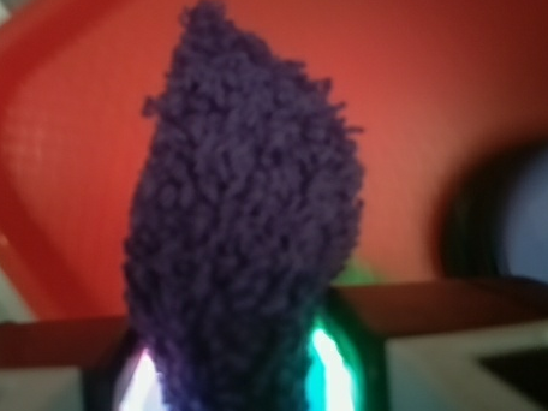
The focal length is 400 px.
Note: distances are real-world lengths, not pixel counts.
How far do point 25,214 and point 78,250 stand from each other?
0.027 metres

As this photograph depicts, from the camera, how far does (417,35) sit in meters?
0.164

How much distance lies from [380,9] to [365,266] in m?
0.105

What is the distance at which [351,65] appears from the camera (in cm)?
16.2

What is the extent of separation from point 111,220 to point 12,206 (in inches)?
1.67

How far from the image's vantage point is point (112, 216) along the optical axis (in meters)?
0.157

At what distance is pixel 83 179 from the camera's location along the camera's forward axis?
15.6 centimetres

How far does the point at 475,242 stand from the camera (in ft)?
0.514

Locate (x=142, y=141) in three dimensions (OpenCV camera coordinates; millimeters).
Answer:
(-53, -26, 156)

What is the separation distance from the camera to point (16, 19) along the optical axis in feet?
0.467

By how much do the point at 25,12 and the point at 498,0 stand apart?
194mm

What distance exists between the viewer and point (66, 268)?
0.157 meters

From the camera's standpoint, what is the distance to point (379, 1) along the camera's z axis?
0.162 m

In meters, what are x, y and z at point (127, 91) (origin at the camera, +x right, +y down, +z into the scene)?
(-0.059, -0.046, 0.155)

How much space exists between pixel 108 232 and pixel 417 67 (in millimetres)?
143

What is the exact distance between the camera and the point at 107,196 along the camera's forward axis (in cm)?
15.7

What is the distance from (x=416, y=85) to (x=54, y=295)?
0.172m

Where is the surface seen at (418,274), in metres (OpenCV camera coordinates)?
(0.060, 0.029, 0.168)
